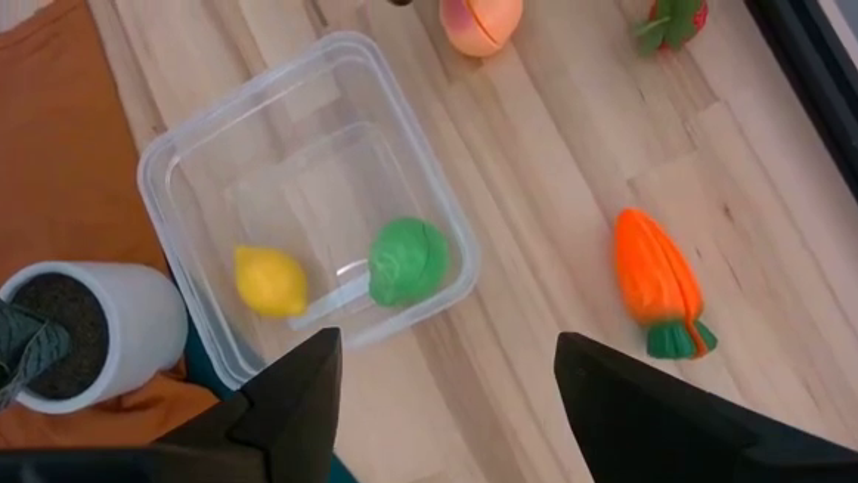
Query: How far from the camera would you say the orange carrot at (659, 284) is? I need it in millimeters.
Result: Estimated at 271mm.
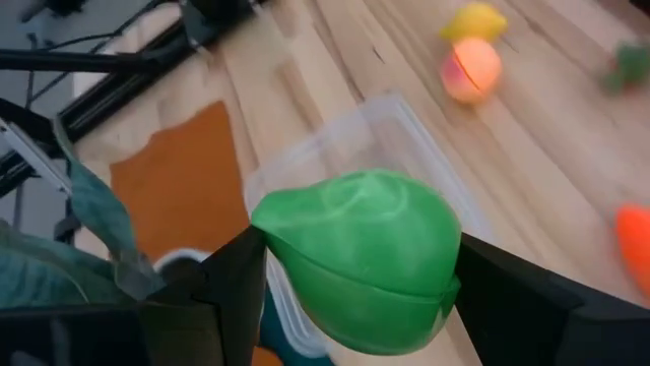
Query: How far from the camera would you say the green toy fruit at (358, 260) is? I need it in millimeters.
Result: Estimated at 77mm.
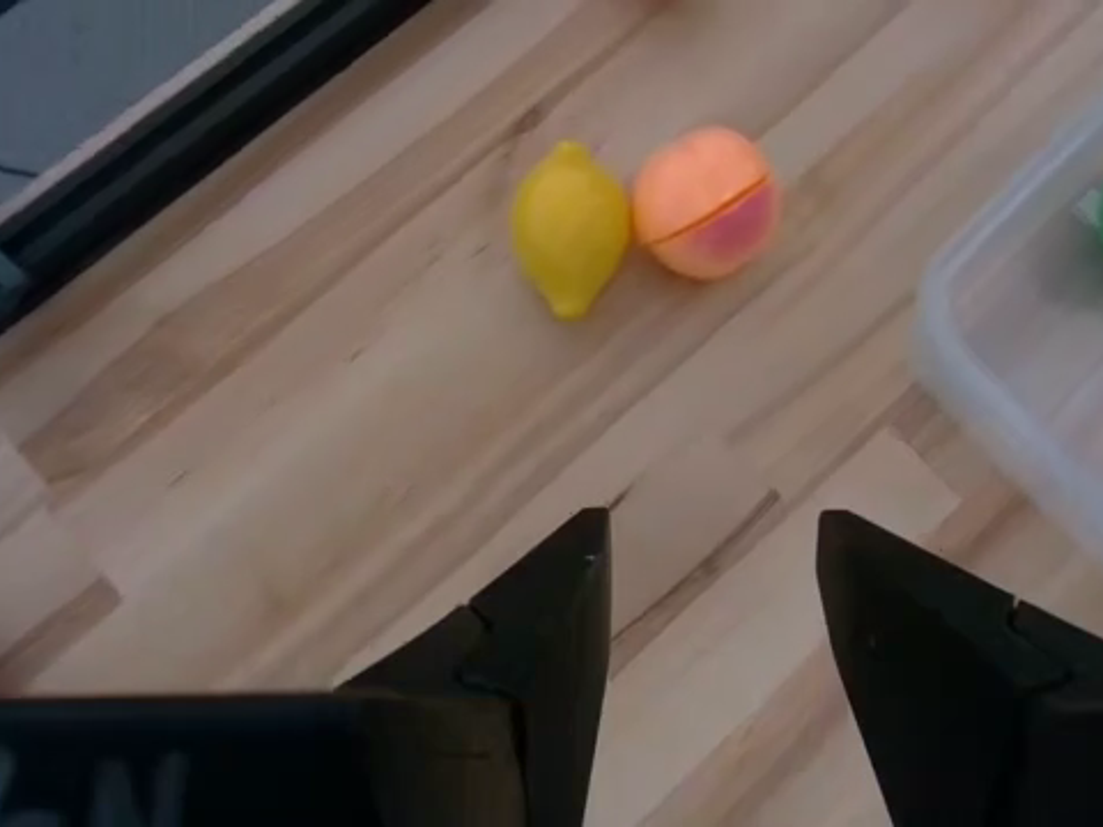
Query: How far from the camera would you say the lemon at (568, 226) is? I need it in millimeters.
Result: Estimated at 255mm.
